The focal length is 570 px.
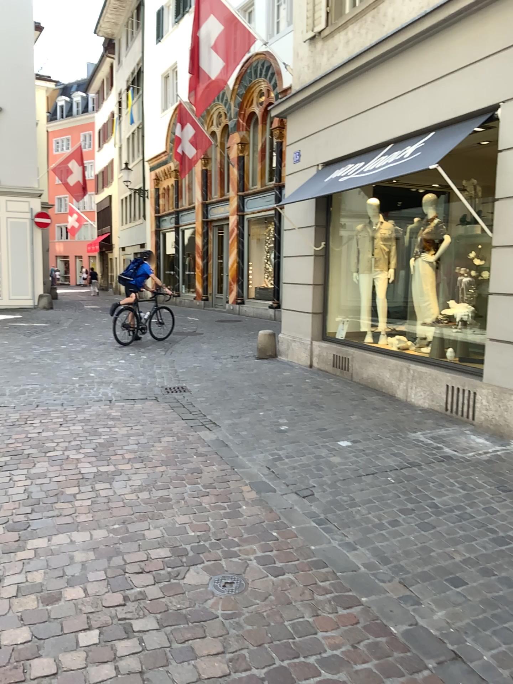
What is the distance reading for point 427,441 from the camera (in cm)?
479

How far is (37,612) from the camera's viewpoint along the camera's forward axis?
241 centimetres

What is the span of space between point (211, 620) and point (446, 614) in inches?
40.9

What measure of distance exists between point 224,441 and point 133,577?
7.28 feet

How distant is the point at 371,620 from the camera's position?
8.13 ft

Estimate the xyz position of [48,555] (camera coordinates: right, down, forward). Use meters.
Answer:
(-1.05, 1.08, 2.87)

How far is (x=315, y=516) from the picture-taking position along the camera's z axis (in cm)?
348

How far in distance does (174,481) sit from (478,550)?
77.5 inches

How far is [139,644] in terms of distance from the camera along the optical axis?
2.23 metres

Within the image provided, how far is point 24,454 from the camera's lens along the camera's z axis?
4.35 m

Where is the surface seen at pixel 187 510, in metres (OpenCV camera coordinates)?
(-0.43, 1.04, 3.48)

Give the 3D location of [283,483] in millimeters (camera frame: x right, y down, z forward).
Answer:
(178, 997, 3971)

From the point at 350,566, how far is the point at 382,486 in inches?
42.6

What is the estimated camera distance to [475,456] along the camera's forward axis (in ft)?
14.5

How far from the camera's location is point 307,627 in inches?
94.1

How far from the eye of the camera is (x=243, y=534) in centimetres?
320
